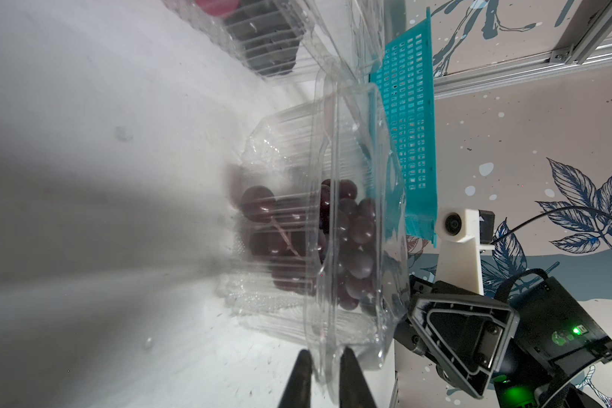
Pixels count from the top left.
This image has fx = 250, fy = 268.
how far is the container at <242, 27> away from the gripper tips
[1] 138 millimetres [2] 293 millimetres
[1] 138 millimetres
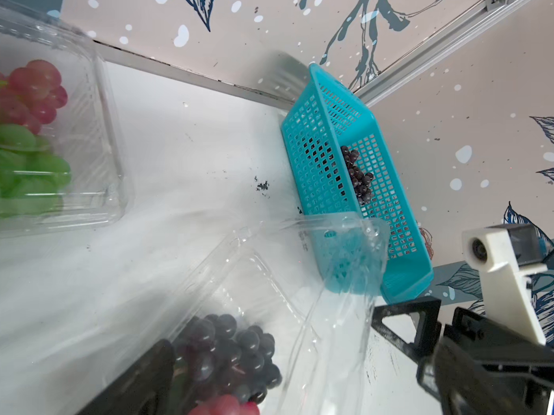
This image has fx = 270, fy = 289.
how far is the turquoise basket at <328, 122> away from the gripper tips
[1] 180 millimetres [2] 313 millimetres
[2] 313 millimetres
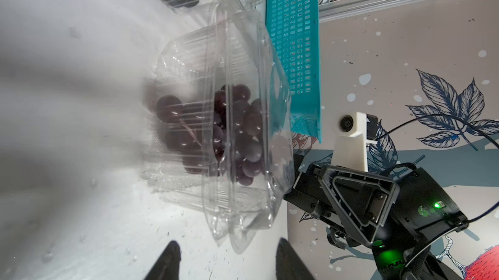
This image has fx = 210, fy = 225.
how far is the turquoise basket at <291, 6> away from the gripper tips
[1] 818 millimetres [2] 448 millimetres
[2] 448 millimetres
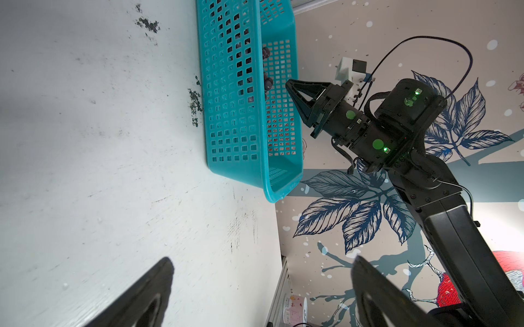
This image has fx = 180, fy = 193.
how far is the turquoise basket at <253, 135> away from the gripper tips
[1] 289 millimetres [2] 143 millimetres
[2] 143 millimetres
